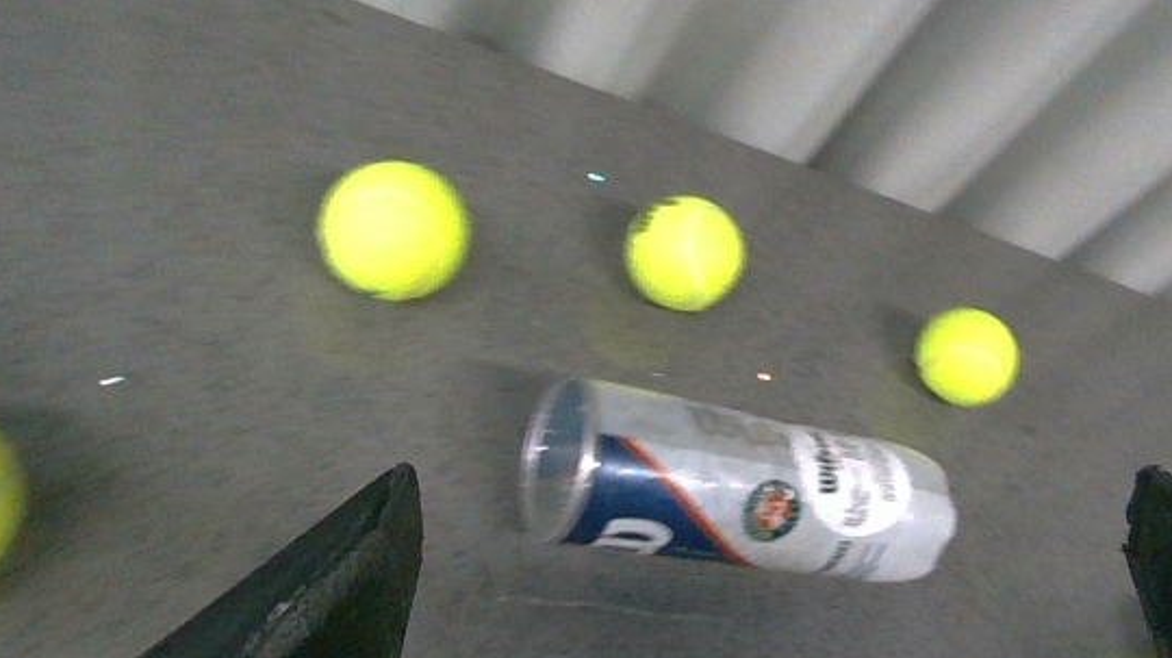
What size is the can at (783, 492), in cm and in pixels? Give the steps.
Real size ≈ 21.8 cm
Endpoints: (524, 453), (955, 519)
Size in pixels = √((955 − 524)² + (519 − 453)²) = 436 px
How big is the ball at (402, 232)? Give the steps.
Real size ≈ 6.9 cm
Endpoints: (321, 205), (465, 253)
Size in pixels = √((465 − 321)² + (253 − 205)²) = 152 px
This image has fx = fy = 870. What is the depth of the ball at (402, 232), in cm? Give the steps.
Depth = focal length × real size / size in pixels = 870 × 6.9 / 152 = 39.5 cm
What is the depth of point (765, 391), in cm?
53.2
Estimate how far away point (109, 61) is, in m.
0.439
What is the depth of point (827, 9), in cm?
61.5
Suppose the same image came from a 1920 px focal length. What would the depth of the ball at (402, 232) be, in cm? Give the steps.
Depth = focal length × real size / size in pixels = 1920 × 6.9 / 152 = 87.2 cm
